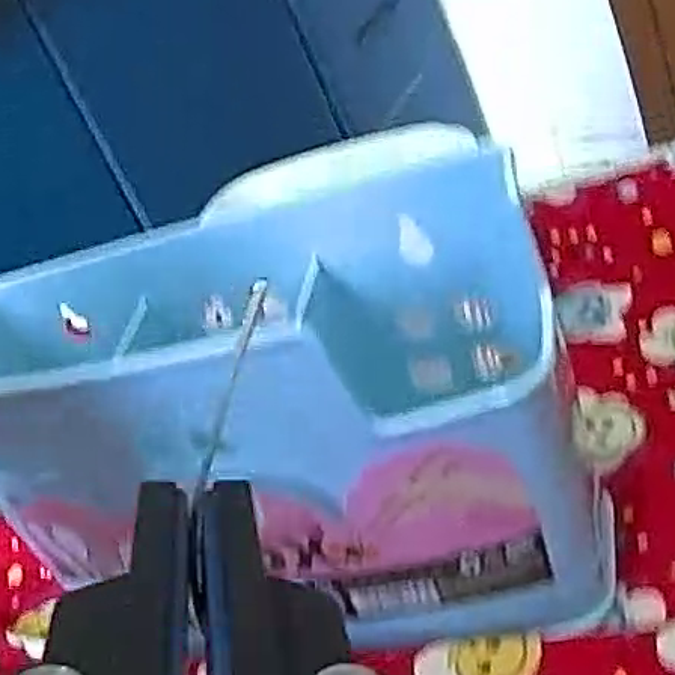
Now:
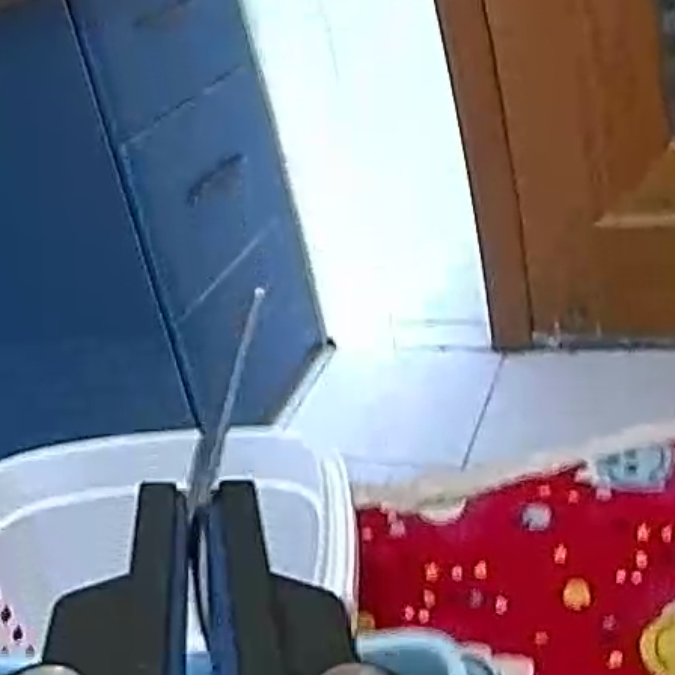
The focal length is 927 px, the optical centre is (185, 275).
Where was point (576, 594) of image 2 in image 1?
[660, 242]
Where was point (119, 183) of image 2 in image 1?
[292, 30]
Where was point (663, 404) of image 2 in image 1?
out of view
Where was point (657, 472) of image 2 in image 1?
out of view
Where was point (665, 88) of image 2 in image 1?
out of view
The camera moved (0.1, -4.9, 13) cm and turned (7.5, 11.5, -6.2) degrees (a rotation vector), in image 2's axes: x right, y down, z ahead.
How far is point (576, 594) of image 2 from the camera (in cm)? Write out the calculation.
Same point in image 1: (660, 242)
Lens distortion: too large to triangulate
Depth ≈ 27.1 cm
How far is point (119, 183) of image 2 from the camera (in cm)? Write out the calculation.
Same point in image 1: (292, 30)
Lens distortion: too large to triangulate
Depth ≈ 107.7 cm
